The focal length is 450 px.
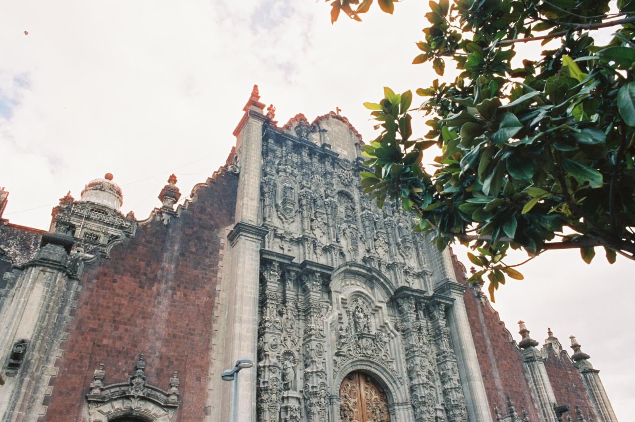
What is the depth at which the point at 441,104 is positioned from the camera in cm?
748

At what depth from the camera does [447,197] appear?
6820 mm

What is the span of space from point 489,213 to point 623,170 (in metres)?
1.44

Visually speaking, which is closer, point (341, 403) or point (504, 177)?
point (504, 177)

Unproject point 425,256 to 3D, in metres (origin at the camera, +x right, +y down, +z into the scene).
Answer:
(4.86, 2.05, 20.20)

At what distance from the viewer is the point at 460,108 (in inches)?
275

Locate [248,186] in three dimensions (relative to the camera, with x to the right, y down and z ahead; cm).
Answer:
(-245, -86, 1599)

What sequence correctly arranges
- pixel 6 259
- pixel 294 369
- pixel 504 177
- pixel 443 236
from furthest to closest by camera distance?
pixel 294 369
pixel 6 259
pixel 443 236
pixel 504 177

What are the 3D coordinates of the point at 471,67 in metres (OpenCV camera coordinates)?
(2.31, -2.16, 6.77)

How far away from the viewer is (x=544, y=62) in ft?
21.1

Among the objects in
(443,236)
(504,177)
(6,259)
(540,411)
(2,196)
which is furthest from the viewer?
(540,411)

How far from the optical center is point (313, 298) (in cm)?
1501

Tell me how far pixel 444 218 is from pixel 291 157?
12526mm

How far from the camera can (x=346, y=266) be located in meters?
16.8

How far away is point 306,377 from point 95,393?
580 cm

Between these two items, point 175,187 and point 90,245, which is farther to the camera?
point 90,245

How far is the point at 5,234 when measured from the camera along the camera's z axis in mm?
12938

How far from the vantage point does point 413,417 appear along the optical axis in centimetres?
1524

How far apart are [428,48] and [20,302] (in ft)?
35.1

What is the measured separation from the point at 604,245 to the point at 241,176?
42.9ft

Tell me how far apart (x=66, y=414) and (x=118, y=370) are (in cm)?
142

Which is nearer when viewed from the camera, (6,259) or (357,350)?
(6,259)

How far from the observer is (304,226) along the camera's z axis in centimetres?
1673
